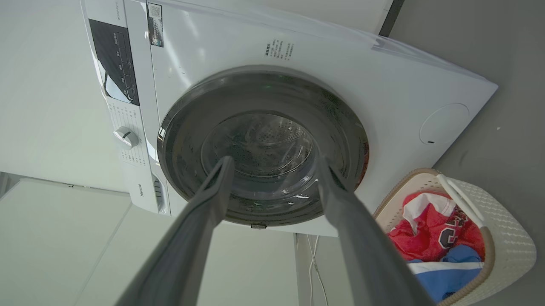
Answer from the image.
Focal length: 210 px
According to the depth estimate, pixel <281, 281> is one thousand two hundred fifty-two millimetres from the camera.
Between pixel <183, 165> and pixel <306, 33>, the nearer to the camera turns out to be pixel <306, 33>.
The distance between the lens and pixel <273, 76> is three hundred fifty-three millimetres.
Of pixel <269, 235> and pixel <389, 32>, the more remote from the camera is pixel <269, 235>.
